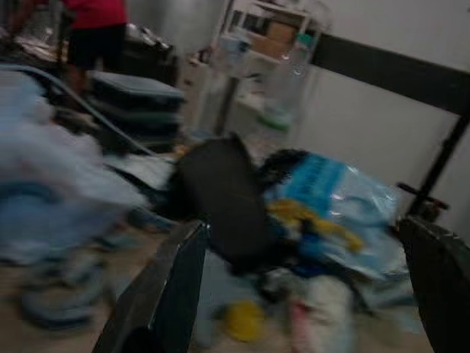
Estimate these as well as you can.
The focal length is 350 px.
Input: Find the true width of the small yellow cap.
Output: about 0.034m
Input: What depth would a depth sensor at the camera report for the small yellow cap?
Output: about 0.293m
